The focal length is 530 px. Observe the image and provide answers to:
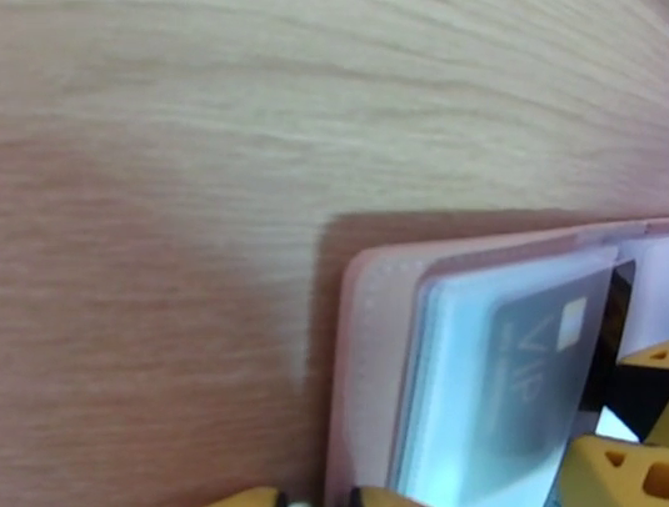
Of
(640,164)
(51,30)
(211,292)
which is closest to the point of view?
(51,30)

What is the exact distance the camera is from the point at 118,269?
67mm

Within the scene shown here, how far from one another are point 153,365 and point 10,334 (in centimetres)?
2.2

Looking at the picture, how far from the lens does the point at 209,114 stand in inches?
2.65

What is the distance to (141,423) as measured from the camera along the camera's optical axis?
0.244ft

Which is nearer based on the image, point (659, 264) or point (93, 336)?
point (93, 336)

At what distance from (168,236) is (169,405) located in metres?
0.03

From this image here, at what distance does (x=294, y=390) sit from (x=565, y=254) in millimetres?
64

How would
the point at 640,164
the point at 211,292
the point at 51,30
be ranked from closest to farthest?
the point at 51,30, the point at 211,292, the point at 640,164

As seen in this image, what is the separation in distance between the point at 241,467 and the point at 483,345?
50mm

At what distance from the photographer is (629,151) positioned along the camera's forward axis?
12.0 centimetres

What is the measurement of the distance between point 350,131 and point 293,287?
0.03 meters

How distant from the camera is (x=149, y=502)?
0.08 meters

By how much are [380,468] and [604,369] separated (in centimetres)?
7.4

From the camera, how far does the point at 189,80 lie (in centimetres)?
6.5

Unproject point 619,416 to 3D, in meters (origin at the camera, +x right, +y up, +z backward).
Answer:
(0.084, -0.048, -0.131)

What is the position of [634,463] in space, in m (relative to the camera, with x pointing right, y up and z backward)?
(0.065, -0.045, -0.092)

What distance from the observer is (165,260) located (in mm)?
70

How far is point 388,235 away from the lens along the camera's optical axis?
0.286 feet

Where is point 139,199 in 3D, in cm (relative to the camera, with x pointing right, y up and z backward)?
(-2.6, 0.7, -6.6)

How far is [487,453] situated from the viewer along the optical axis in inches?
4.21

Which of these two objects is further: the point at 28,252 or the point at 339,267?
the point at 339,267

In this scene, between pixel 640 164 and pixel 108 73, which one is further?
pixel 640 164
